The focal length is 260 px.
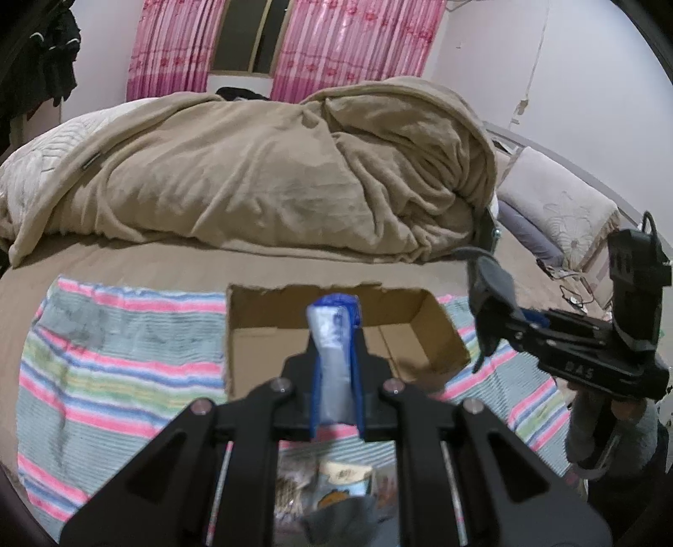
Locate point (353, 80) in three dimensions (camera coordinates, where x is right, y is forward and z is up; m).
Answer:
(0.207, 2.191, 2.045)

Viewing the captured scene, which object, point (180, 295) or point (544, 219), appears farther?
point (544, 219)

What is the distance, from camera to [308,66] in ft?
6.502

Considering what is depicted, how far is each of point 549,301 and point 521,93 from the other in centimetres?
175.2

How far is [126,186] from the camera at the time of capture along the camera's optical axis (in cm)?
30.9

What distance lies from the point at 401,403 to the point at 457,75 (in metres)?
2.988

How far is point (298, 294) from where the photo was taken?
28.0 centimetres

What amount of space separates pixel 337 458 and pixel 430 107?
1.879 feet

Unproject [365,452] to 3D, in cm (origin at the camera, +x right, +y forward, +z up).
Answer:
(3.1, 21.1, -18.0)

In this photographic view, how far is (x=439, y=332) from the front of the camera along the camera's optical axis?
0.307 meters

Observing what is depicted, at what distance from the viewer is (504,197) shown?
1228 millimetres

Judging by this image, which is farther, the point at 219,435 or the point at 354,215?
the point at 354,215

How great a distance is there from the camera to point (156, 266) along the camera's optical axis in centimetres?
35.4

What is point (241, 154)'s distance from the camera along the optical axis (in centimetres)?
39.9

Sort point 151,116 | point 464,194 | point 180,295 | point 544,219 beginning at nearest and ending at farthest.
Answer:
1. point 180,295
2. point 151,116
3. point 464,194
4. point 544,219

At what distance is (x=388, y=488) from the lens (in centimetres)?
16.0

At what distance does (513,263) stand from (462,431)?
0.950m

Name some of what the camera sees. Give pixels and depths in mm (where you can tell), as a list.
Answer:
- open cardboard box (442, 328): 303 mm
- blue tissue pack (335, 358): 99 mm
- beige blanket (274, 177): 408 mm
- striped cloth (118, 362)
